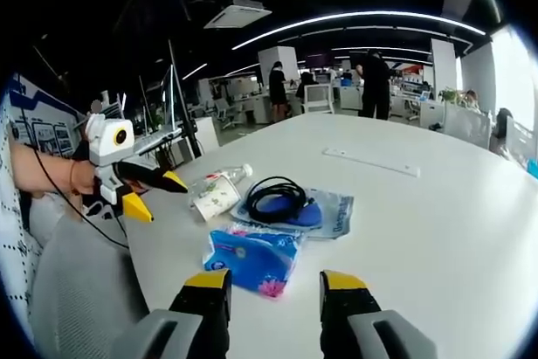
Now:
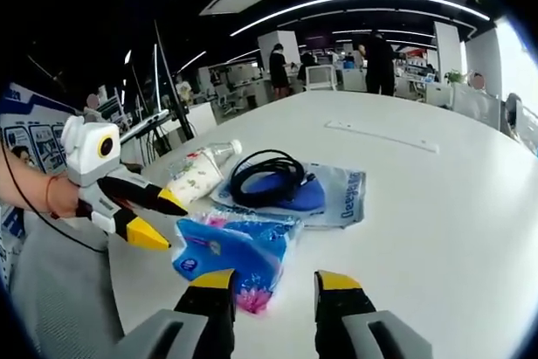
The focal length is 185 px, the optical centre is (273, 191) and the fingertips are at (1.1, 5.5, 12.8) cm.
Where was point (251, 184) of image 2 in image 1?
[264, 204]
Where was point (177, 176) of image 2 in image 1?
[202, 194]
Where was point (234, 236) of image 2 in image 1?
[257, 243]
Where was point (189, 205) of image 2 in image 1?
[211, 219]
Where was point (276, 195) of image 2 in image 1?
[285, 214]
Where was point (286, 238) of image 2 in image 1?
[295, 245]
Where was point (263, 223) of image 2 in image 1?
[276, 234]
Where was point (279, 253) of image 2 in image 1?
[291, 255]
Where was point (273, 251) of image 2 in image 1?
[287, 254]
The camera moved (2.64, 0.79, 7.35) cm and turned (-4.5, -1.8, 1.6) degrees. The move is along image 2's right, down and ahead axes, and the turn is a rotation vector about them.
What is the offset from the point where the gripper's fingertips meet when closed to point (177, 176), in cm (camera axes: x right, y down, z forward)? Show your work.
Match in image 1: (202, 194)
Lens distortion: too large to triangulate
Estimated depth ≈ 26.6 cm
Right of the camera ≈ -15.3 cm
Down from the camera ≈ -2.5 cm
Offset = (right, down, depth) - fingertips = (-15.3, -2.5, 26.6) - (1.1, 5.5, 12.8) = (-16.4, -8.0, 13.8) cm
Would the fingertips close on that exact spot? no
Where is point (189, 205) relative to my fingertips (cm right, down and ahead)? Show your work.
Match in image 1: (211, 219)
Lens distortion: too large to triangulate
Estimated depth ≈ 28.8 cm
Right of the camera ≈ -14.2 cm
Down from the camera ≈ 2.4 cm
Offset = (right, down, depth) - fingertips = (-14.2, 2.4, 28.8) - (1.1, 5.5, 12.8) = (-15.3, -3.1, 16.0) cm
Would the fingertips close on that exact spot? no
